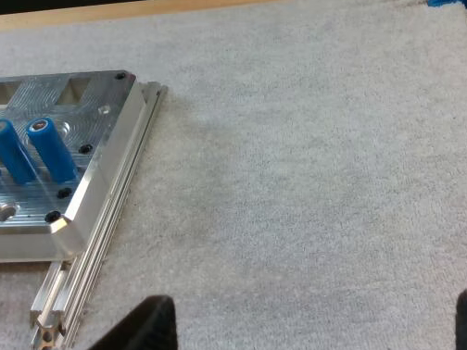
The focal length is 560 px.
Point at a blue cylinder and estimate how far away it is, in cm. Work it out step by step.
Location: (0, 133)
Opposite edges: (0, 157), (23, 144)
Span in pixels = sqrt((23 - 0)**2 + (157 - 144)**2) = 26 px
Real span ~ 1.8 cm
Depth = focal length * real span / span in pixels = 560 * 1.8 / 26 = 38.8 cm
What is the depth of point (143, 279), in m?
0.41
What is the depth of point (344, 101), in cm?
52.9
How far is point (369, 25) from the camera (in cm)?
61.9
